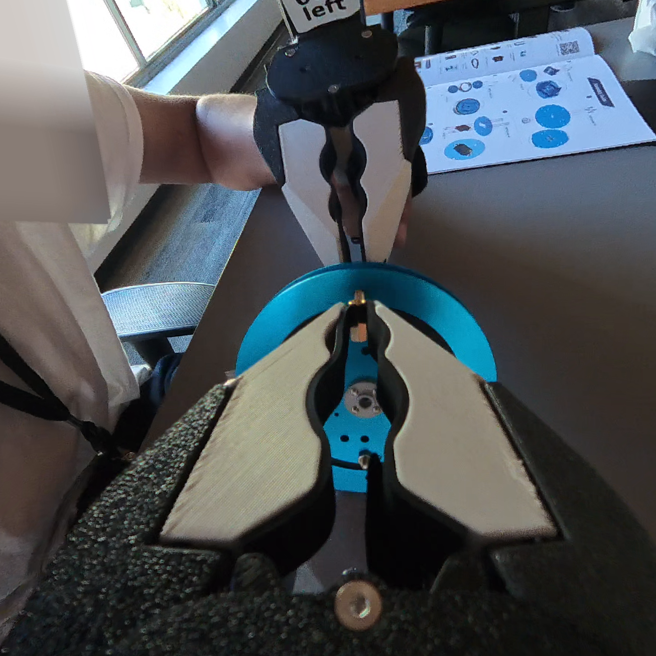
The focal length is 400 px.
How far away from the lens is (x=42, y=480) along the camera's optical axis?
0.34 metres

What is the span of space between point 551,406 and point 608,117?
0.33m

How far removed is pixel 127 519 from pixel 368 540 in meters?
0.16

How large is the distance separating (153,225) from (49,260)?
1881 millimetres

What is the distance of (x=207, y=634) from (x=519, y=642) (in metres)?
0.04

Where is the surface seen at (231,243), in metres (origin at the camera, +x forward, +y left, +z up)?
(1.834, 0.411, 0.366)

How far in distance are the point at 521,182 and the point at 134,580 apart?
397mm

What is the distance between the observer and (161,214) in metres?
2.17

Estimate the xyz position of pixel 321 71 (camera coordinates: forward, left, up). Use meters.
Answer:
(0.224, 0.002, 0.137)

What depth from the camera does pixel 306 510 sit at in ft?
0.22

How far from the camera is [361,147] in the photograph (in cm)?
20.5

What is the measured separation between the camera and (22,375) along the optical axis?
32.9 centimetres

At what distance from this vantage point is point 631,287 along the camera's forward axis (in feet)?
0.83

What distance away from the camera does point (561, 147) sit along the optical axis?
371 millimetres

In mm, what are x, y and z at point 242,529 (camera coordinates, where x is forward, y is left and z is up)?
(65, 13, -32)

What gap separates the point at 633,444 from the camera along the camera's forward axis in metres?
0.19

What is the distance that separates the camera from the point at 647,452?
188 millimetres

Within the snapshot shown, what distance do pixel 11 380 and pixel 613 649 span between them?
394 mm
